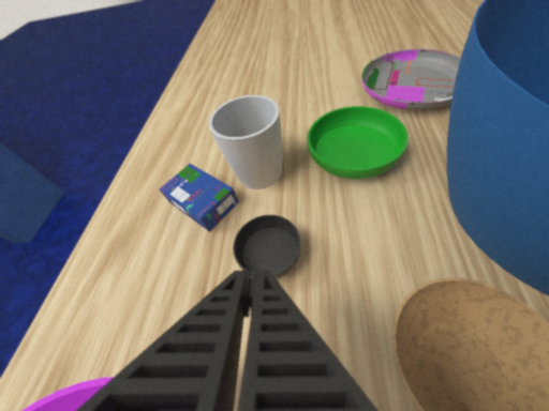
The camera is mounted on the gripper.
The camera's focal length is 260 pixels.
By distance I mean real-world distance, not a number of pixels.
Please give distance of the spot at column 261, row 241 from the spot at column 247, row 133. approximately 11.6 cm
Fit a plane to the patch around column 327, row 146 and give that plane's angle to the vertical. approximately 90°
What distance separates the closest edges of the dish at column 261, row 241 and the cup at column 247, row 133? approximately 4.3 cm
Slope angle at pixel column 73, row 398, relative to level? approximately 55°
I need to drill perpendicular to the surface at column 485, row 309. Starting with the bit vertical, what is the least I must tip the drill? approximately 56°
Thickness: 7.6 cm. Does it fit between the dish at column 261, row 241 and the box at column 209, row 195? no
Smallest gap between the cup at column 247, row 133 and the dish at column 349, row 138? approximately 2.6 cm
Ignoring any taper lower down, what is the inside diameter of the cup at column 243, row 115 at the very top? approximately 5.6 cm
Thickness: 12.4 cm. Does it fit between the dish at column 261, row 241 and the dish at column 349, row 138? no
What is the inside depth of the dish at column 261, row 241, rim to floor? approximately 1.6 cm
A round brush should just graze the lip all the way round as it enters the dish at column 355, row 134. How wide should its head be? approximately 9.0 cm
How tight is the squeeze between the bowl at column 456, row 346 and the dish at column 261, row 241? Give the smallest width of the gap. approximately 7.3 cm
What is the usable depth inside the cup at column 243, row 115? approximately 6.9 cm
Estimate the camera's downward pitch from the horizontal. approximately 53°
